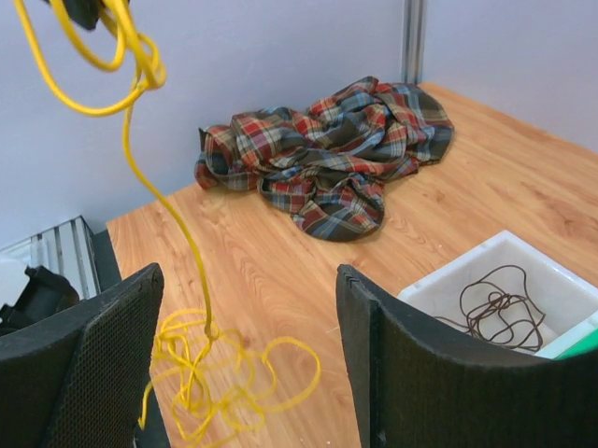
- the surface at (x=239, y=83) to the surface at (x=480, y=53) dist: 42.6 cm
- the surface at (x=239, y=83) distance to camera: 70.2 cm
- nearer item, the surface at (x=496, y=271) vs the surface at (x=193, y=100): the surface at (x=496, y=271)
- depth at the surface at (x=582, y=289): 38.5 cm
- the surface at (x=480, y=53) z-depth: 72.5 cm
- 3D dist the surface at (x=17, y=37) to the surface at (x=193, y=100): 26.5 cm
- the surface at (x=17, y=37) camera distance: 50.7 cm
